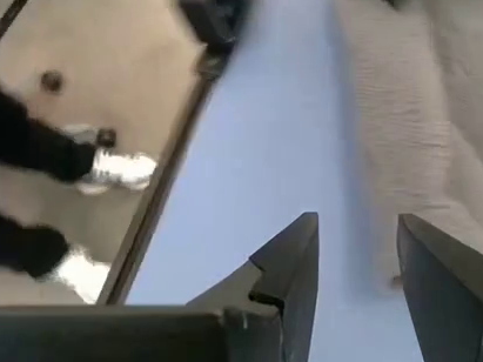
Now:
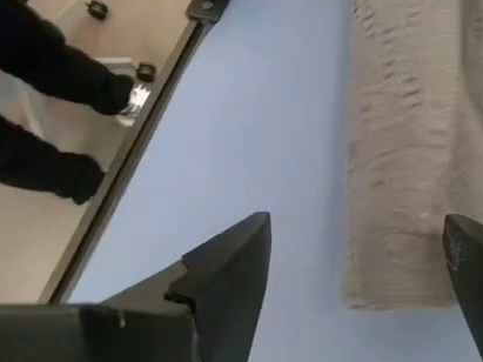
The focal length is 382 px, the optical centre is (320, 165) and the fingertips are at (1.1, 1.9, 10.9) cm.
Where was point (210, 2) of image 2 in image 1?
[216, 60]
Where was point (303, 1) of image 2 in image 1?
[296, 54]
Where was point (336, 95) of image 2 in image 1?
[337, 129]
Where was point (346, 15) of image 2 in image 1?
[340, 63]
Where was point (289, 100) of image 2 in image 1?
[297, 136]
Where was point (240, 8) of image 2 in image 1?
[241, 64]
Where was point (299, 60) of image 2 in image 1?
[300, 103]
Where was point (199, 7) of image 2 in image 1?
[205, 64]
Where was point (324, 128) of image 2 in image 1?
[331, 156]
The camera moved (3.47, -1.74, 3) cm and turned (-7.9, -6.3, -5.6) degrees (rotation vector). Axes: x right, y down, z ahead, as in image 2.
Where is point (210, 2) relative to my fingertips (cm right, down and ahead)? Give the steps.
Match in image 1: (216, 60)
Lens distortion: small
With the camera's turn undone = (216, 60) rotated by (7.9, 6.3, 5.6) degrees = (269, -4)
Disparity in x = 269 - 210 = 59 px
Pixels from centre = 269 - 320 = -51 px
Depth = (focal length * move right - pixels from centre * move ahead) / disparity = (382 * 3.47 - (-51) * 3) / 59 = (1325.54 - (-153)) / 59 = 1478.54 / 59 = 25.1 cm
Right of the camera = (x - centre x) * depth / focal length = (210 - 320) * 25.1 / 382 = -7.2 cm
Down from the camera = (y - centre y) * depth / focal length = (2 - 165) * 25.1 / 382 = -10.7 cm
Offset = (right, down, depth) - fingertips = (-7.2, -10.7, 25.1) - (1.1, 1.9, 10.9) = (-8.3, -12.6, 14.2) cm
Between the fingers? no
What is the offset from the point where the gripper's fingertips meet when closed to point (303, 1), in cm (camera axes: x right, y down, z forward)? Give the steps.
Match in image 1: (296, 54)
Lens distortion: small
With the camera's turn undone = (296, 54) rotated by (7.9, 6.3, 5.6) degrees = (352, -6)
Disparity in x = 352 - 303 = 49 px
Pixels from centre = 352 - 320 = 32 px
Depth = (focal length * move right - pixels from centre * move ahead) / disparity = (382 * 3.47 - 32 * 3) / 49 = (1325.54 - 96) / 49 = 1229.54 / 49 = 25.1 cm
Right of the camera = (x - centre x) * depth / focal length = (303 - 320) * 25.1 / 382 = -1.1 cm
Down from the camera = (y - centre y) * depth / focal length = (1 - 165) * 25.1 / 382 = -10.8 cm
Offset = (right, down, depth) - fingertips = (-1.1, -10.8, 25.1) - (1.1, 1.9, 10.9) = (-2.2, -12.7, 14.2) cm
Between the fingers? no
